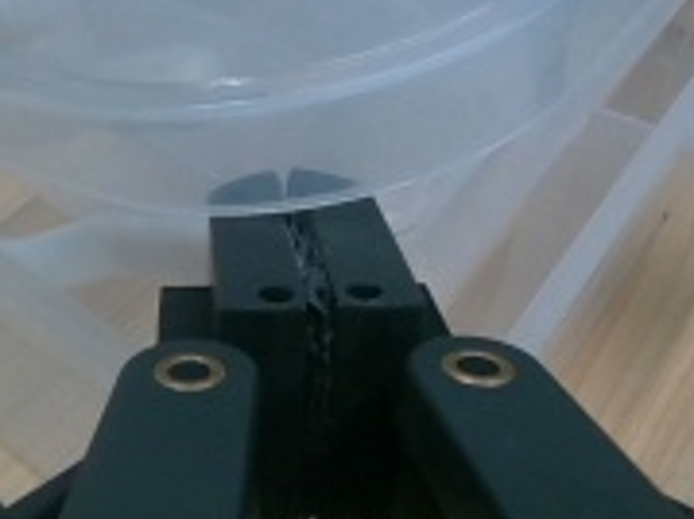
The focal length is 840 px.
Q1. Relative to the camera, is the spot at (633, 362) farther off than the spot at (269, 513)? Return JSON.
A1. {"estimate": true}

Q2. Order the spot at (32, 416) and the spot at (587, 513) by distance to the camera: which is closest? Return JSON.
A2. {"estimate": "spot at (587, 513)"}

Q3. Between the spot at (370, 385) and the spot at (269, 513), what's the distance? Report lengths in millimeters. Return JSON.
A3. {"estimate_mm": 18}

Q4. Camera-to-spot at (370, 385) range? Report lengths in millimeters. Return JSON.
A4. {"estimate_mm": 87}

Q5. Depth-wise, which is further back, the spot at (688, 346) or the spot at (405, 458)? Return JSON.
A5. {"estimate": "spot at (688, 346)"}

Q6. Estimate the true distance between the spot at (633, 362) and the spot at (587, 513). Report lengths in millimeters. Return JSON.
A6. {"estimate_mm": 208}

